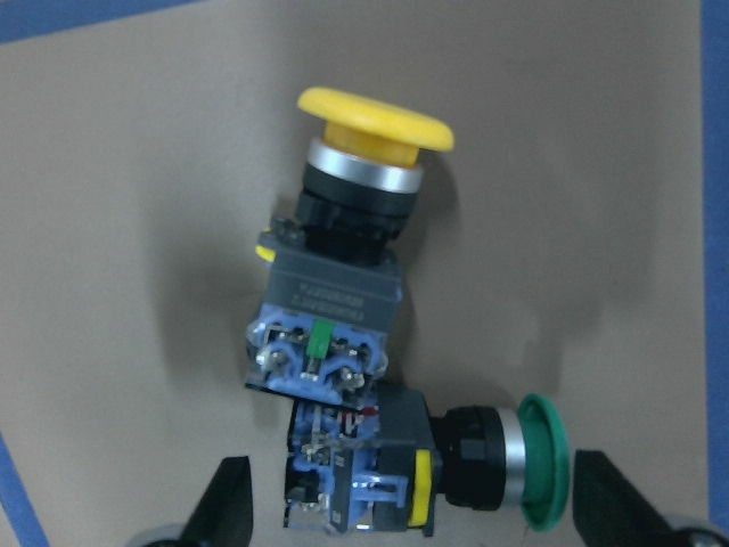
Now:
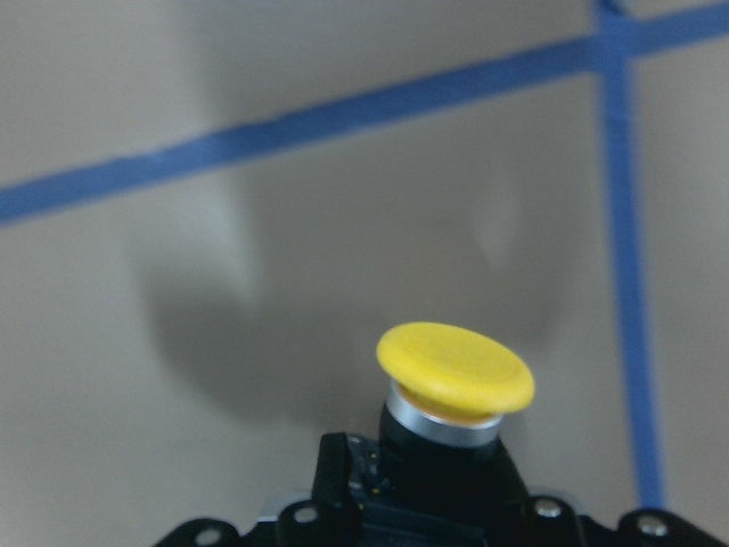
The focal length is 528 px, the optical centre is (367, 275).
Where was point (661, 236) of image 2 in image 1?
out of view
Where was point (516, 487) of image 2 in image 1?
on the gripper
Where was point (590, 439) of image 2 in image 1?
[675, 340]
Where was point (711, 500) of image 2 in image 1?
out of view
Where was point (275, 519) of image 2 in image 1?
on the gripper
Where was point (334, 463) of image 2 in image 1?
on the gripper
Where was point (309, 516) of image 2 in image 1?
on the gripper
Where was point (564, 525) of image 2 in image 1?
on the gripper
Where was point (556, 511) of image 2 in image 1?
on the gripper
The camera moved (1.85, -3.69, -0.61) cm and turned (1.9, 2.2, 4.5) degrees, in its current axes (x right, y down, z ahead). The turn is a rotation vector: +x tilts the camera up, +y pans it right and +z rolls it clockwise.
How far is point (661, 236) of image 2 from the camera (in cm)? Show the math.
Match in image 1: out of view, so can't triangulate
Depth ≈ 16.7 cm
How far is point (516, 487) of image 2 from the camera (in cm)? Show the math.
Match in image 1: it moves with the camera, so can't triangulate
Depth ≈ 12.4 cm
